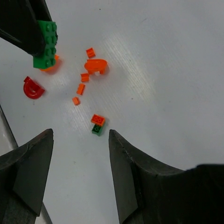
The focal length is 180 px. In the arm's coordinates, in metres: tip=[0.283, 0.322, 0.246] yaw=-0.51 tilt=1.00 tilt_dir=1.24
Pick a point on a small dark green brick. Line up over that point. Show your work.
Small dark green brick: pixel (97, 130)
Going straight down, the gripper lands at: (117, 131)
Offset right in the picture ≈ -0.037 m
Offset up in the picture ≈ 0.003 m
Picture right, in the arm's axes = (cos(yaw), sin(yaw)) = (cos(-0.51), sin(-0.51)) = (0.873, -0.488)
Picture up, in the arm's axes = (-sin(yaw), cos(yaw)) = (0.488, 0.873)
Move = offset right × picture right + offset up × picture up = -0.037 × (0.873, -0.488) + 0.003 × (0.488, 0.873) = (-0.031, 0.021) m
Target = tip + move = (0.283, 0.322) + (-0.031, 0.021) = (0.252, 0.343) m
Length of the move = √((-0.031)² + 0.021²) = 0.037 m
Lined up before moving (within 0.02 m)? 0.037 ≥ 0.02, so no
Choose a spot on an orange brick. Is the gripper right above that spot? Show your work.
Orange brick: pixel (98, 119)
Going straight down, the gripper lands at: (117, 131)
Offset right in the picture ≈ -0.034 m
Offset up in the picture ≈ 0.024 m
Picture right, in the arm's axes = (cos(yaw), sin(yaw)) = (cos(-0.51), sin(-0.51)) = (0.873, -0.488)
Picture up, in the arm's axes = (-sin(yaw), cos(yaw)) = (0.488, 0.873)
Move = offset right × picture right + offset up × picture up = -0.034 × (0.873, -0.488) + 0.024 × (0.488, 0.873) = (-0.018, 0.038) m
Target = tip + move = (0.283, 0.322) + (-0.018, 0.038) = (0.265, 0.360) m
Length of the move = √((-0.018)² + 0.038²) = 0.042 m
Lined up (within 0.02 m)? 0.042 ≥ 0.02, so no
